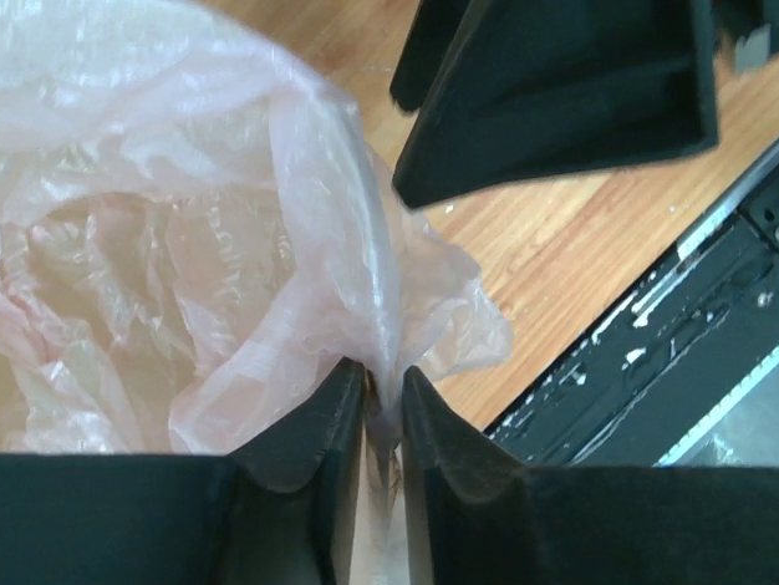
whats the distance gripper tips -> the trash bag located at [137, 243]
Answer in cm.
13.9 centimetres
